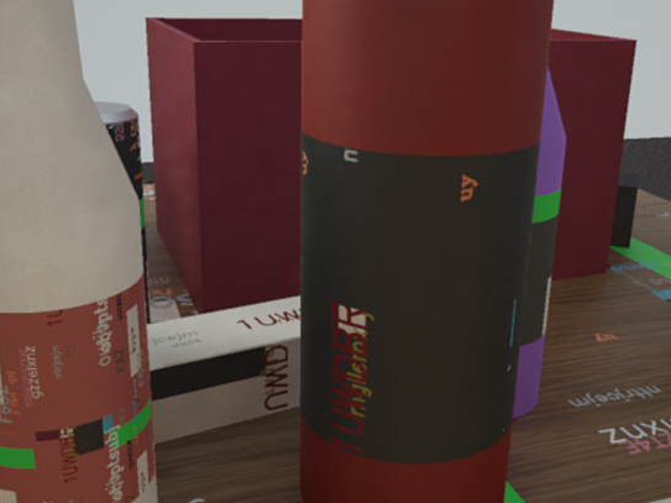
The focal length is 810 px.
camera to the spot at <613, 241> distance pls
Close to 0.659 m.
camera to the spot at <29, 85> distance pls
Close to 0.230 m.
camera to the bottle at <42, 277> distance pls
Close to 0.235 m.
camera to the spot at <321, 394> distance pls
Close to 0.308 m.
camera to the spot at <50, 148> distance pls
Close to 0.232 m.
